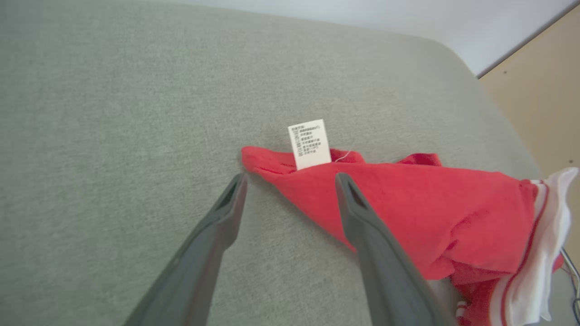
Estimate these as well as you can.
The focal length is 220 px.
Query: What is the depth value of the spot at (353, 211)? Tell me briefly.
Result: I'd estimate 8.1 centimeters.
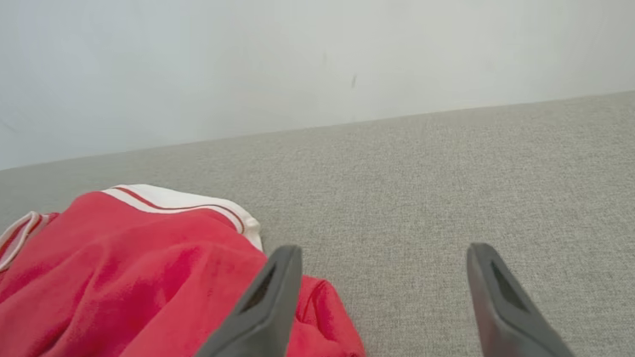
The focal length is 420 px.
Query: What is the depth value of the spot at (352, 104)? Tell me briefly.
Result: I'd estimate 58.9 centimeters.
